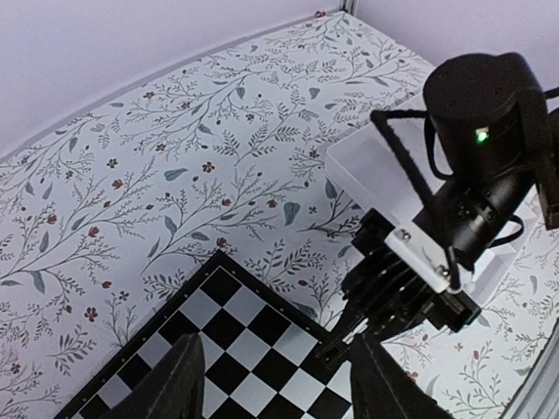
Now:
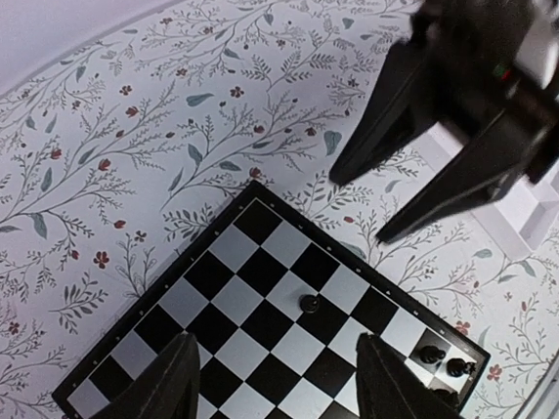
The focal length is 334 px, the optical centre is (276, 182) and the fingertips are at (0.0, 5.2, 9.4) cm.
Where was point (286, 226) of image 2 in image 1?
[245, 290]
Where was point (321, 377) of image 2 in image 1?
[273, 418]
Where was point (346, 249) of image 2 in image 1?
[297, 310]
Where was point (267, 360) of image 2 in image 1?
[226, 403]
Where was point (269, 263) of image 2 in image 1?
[229, 321]
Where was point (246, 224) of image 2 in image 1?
[211, 288]
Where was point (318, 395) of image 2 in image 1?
out of view
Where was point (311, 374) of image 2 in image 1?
[264, 416]
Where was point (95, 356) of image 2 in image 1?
[84, 395]
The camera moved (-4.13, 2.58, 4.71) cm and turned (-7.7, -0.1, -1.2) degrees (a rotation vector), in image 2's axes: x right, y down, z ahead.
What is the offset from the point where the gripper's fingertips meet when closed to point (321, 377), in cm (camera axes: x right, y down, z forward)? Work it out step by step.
Same point in image 1: (273, 418)
Lens distortion: too large to triangulate
Depth by eye ~ 22.9 cm
Right of the camera ~ 3.5 cm
Down from the camera ~ 15.3 cm
From the fingertips = (right, down, depth) - fingertips = (3.5, 15.3, 22.9) - (0.0, 5.2, 9.4) = (3.5, 10.1, 13.5) cm
Would closing now pinch that exact spot? no
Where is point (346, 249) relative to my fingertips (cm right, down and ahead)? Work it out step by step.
Same point in image 1: (297, 310)
Lens distortion: small
With the camera's turn undone = (297, 310) rotated by (7.7, 0.1, 1.2) degrees = (295, 261)
Shift in x = 295 - 346 = -51 px
Pixels from centre = 295 - 276 = 19 px
Depth = (focal length * move right - pixels from centre * move ahead) / shift = (334 * (-4.13) - 19 * 4.71) / (-51) = (-1379.42 - 89.49) / (-51) = -1468.91 / (-51) = 28.8 cm
Right of the camera ~ 6.2 cm
Down from the camera ~ 6.0 cm
From the fingertips = (right, down, depth) - fingertips = (6.2, 6.0, 28.8) - (0.0, 5.2, 9.4) = (6.2, 0.8, 19.4) cm
Would closing now pinch that exact spot? no
